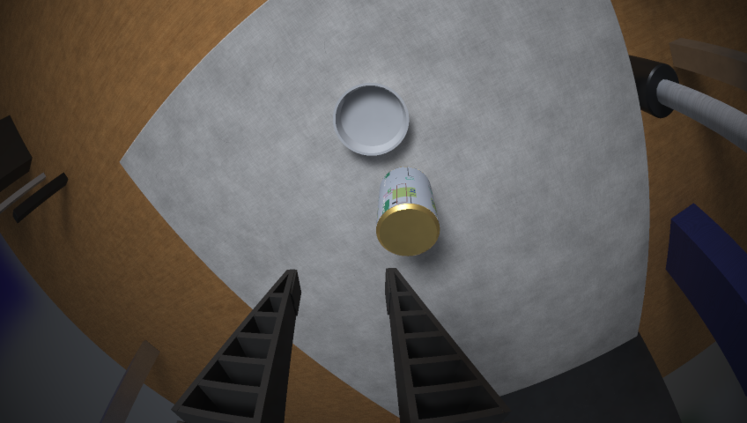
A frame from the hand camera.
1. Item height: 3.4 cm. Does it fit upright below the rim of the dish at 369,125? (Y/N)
N
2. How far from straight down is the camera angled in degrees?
32 deg
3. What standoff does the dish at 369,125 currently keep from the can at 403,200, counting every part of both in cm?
3.2 cm
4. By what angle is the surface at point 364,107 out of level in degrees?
0 deg
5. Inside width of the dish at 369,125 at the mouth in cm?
8.9 cm
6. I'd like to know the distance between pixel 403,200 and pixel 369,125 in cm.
11.8 cm
